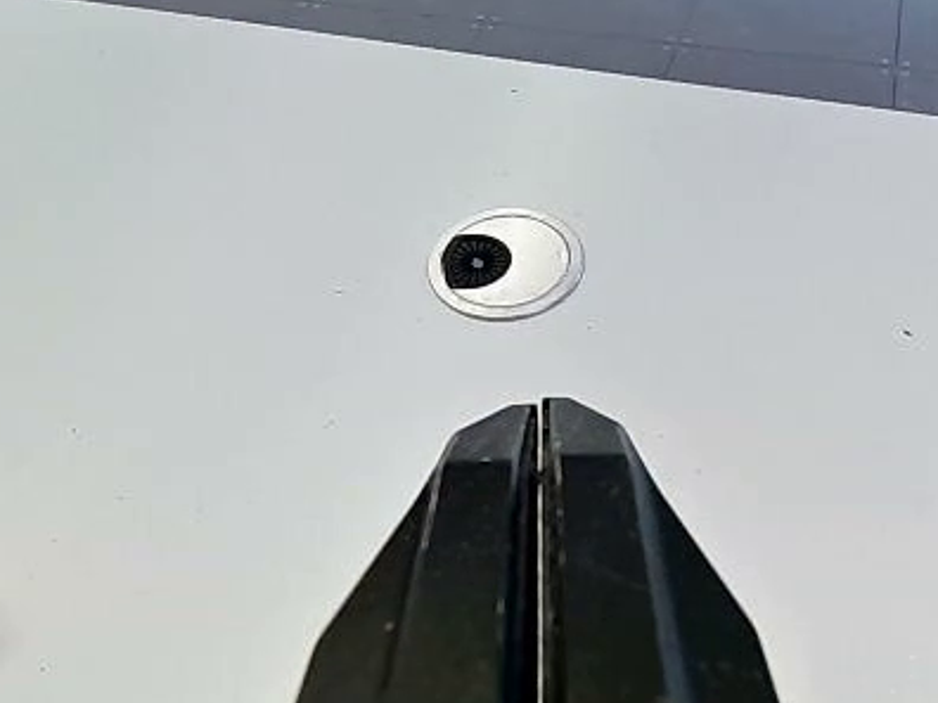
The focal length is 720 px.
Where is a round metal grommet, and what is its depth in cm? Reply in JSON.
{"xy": [505, 263], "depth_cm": 27.7}
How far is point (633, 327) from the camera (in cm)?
25.5
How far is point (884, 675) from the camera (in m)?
0.184
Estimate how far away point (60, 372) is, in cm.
26.0
